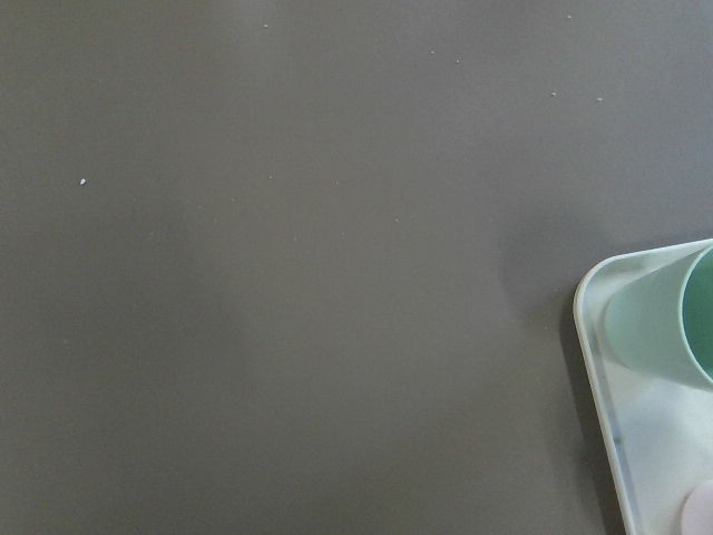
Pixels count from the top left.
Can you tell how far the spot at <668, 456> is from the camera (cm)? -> 30.7
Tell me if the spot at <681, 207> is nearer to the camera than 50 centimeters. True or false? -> True
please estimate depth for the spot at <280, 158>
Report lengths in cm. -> 32.0
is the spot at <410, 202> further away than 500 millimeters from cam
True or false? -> False
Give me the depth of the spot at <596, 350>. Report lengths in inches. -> 12.3
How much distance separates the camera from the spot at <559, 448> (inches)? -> 12.0
